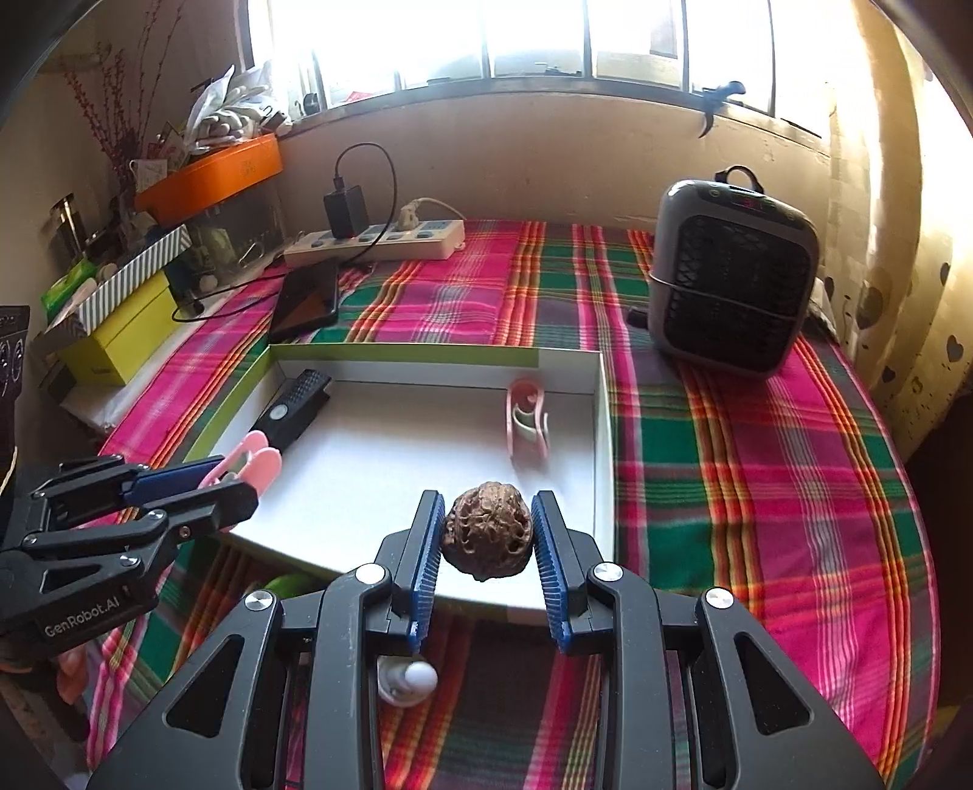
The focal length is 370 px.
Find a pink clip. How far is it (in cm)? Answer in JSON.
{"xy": [525, 396], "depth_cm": 21.8}
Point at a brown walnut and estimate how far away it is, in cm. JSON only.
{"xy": [488, 533], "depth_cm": 10.1}
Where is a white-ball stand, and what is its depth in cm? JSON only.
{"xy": [407, 681], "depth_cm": 10.8}
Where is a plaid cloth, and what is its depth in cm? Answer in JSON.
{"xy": [772, 492], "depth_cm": 17.0}
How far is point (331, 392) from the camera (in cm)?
25.9
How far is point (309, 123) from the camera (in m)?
0.44
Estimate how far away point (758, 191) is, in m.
0.18
